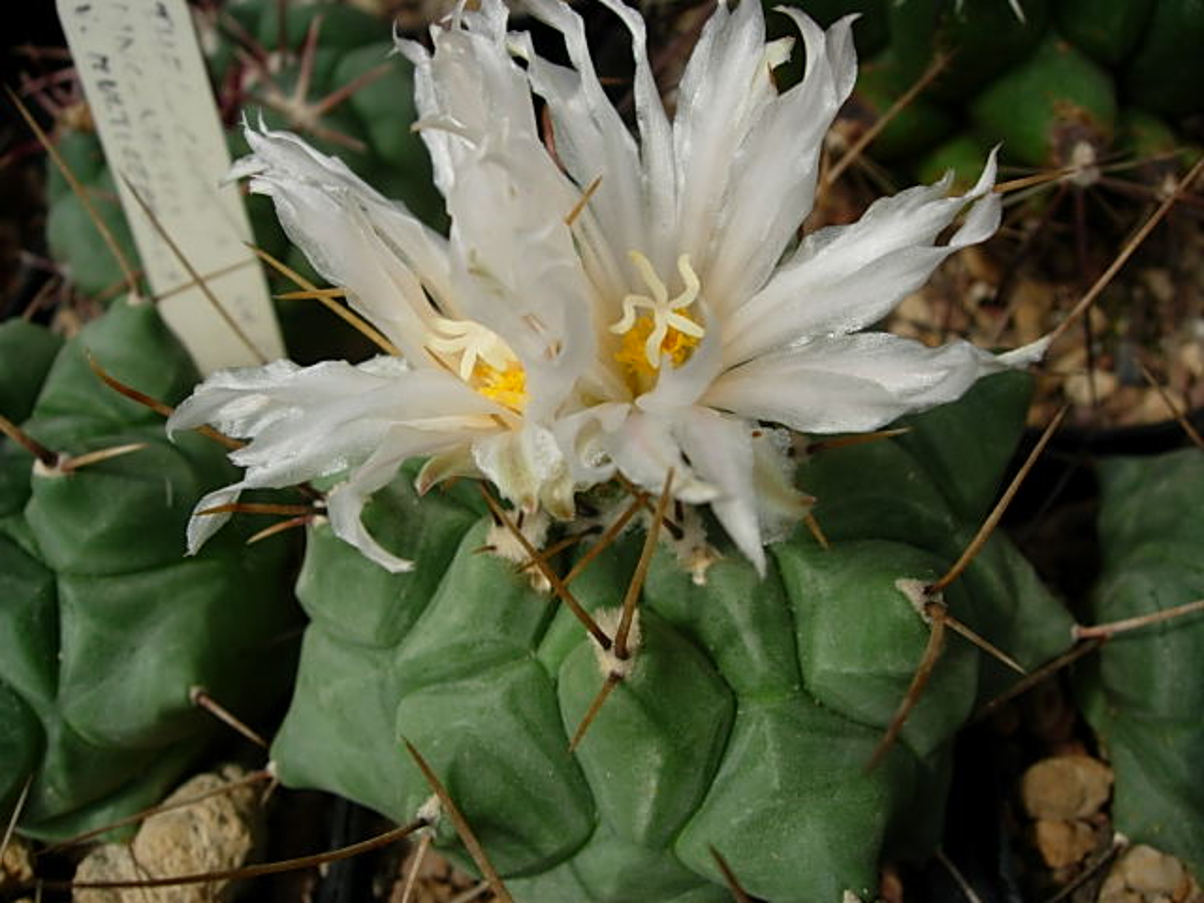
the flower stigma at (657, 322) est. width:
0.008 m.
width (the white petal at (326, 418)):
0.009 m.
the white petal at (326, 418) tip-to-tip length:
0.028 m.
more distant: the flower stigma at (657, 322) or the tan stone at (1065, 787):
The tan stone.
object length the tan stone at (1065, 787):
0.011 m.
